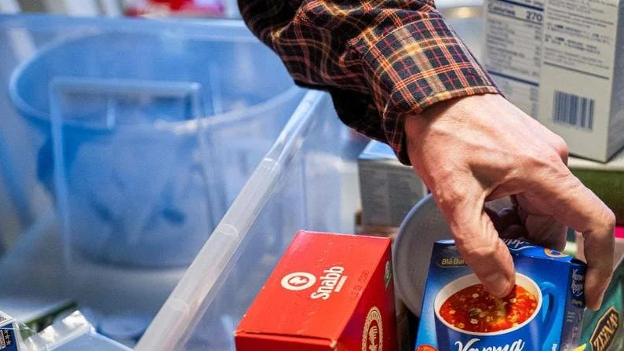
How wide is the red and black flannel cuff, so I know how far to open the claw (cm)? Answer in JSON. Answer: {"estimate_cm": 7.2}
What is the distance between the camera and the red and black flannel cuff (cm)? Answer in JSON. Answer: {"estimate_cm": 109.0}
